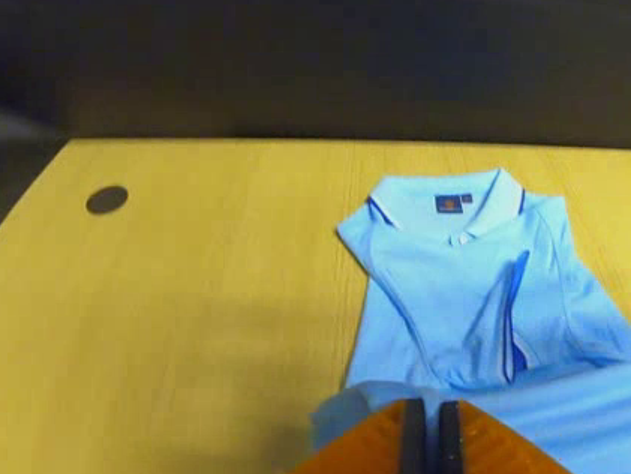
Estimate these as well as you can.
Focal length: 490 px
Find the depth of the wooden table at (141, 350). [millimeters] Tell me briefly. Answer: Looks like 373 mm.
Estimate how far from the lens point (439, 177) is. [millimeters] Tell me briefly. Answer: Close to 511 mm.
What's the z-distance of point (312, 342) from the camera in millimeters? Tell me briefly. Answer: Roughly 372 mm from the viewpoint.
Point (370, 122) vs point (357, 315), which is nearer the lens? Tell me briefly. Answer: Point (357, 315) is the nearer one.
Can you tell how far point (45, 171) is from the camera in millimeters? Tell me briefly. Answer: Its depth is about 580 mm.
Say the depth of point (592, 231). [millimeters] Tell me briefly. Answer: It's roughly 435 mm from the lens.
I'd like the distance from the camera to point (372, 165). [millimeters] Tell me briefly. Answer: Close to 550 mm.
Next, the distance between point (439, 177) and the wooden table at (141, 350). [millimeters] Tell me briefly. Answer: They're about 361 mm apart.
